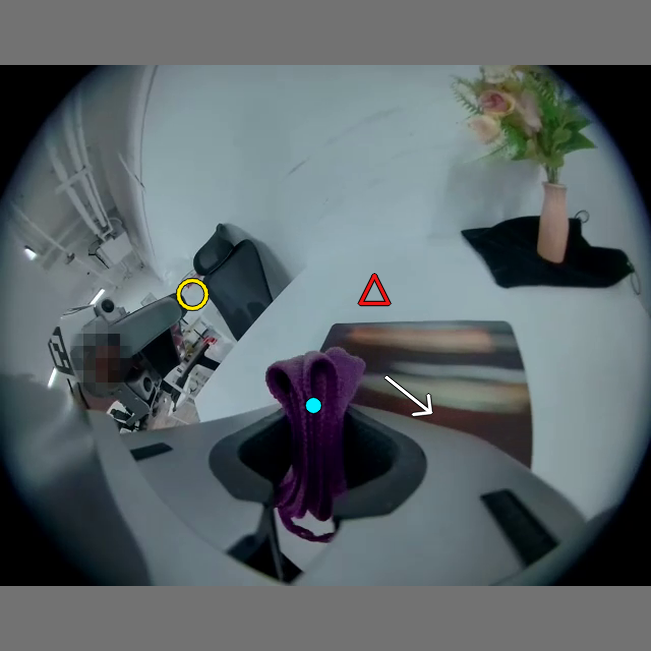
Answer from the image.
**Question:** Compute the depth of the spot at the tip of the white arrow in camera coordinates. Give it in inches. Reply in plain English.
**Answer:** The spot at the tip of the white arrow appears at a camera distance of 4 in.

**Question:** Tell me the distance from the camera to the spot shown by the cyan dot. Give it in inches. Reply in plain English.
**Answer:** From the viewpoint of this photo, the spot shown by the cyan dot is 3 in away.

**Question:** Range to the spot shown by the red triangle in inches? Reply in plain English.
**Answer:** From where the picture was taken, the spot shown by the red triangle is about 11 in away.

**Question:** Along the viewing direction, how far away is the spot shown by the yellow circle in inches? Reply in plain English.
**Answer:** The spot shown by the yellow circle is at a depth of 44 in.

